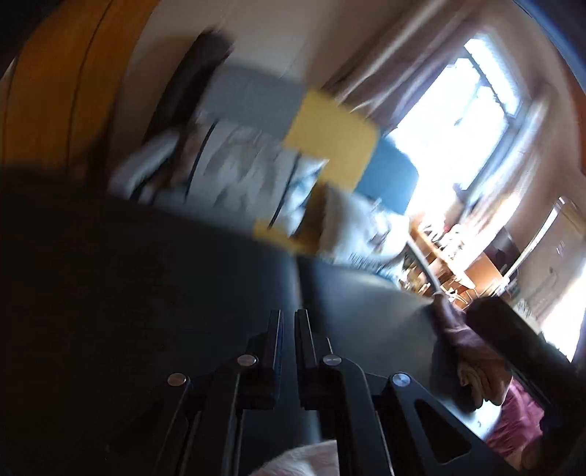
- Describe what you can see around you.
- A wide dark surface that looks like a sofa seat fills much of the view, with cushions and blocks of grey, yellow and blue behind it. Bright light comes through a window with curtains on the upper right, and the picture is tilted and rather blurry. Dark gripper parts and a bit of pale fabric show along the bottom.
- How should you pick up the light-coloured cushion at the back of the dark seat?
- Pinch a corner or edge of its soft fabric firmly and lift slowly so it doesn't slip.
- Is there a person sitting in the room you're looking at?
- No, nobody is visible in the room.
- Camera-wise, the grey patterned cushion at pixel (238, 165) or the point at pixel (330, 136), which is closer?
- The grey patterned cushion is in front.
